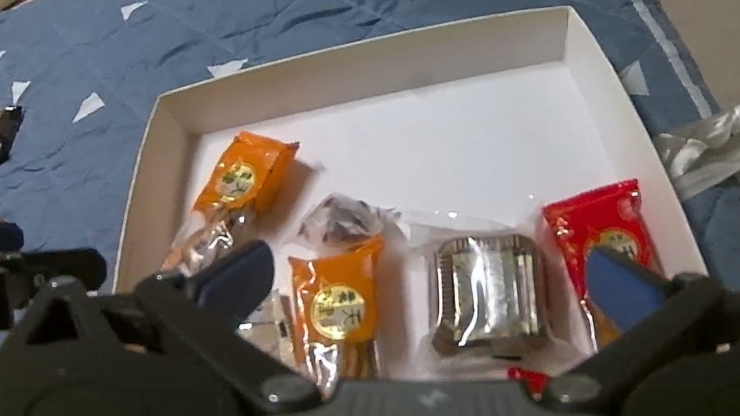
Operator: If the image were mistakenly rotated 180 degrees, which side of centre would the silver wrapper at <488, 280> land on, right or left?
Robot: left
Operator: Pushing the silver wrapper rightward: does that bring it nearer the image centre?
Robot: no
Operator: If this photo were printed as a transparency, would the white box at <488, 118> appear on the left or right when viewed face-down?
Robot: left
